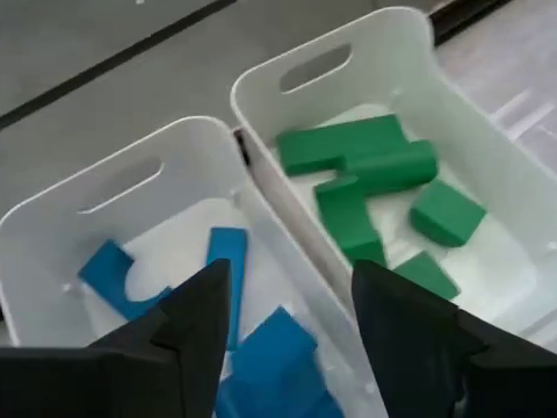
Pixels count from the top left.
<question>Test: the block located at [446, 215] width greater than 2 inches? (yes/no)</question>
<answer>No.</answer>
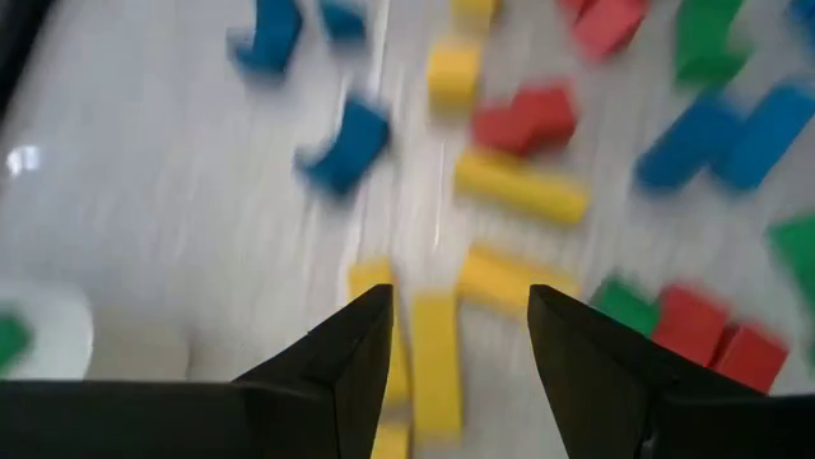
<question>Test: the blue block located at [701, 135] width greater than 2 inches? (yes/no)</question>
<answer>No.</answer>
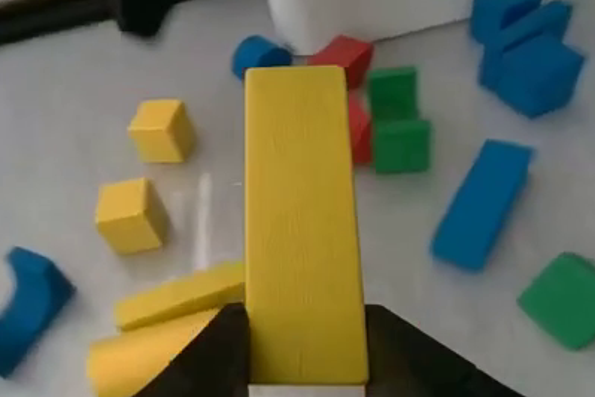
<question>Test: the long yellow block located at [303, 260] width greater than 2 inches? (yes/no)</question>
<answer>No.</answer>
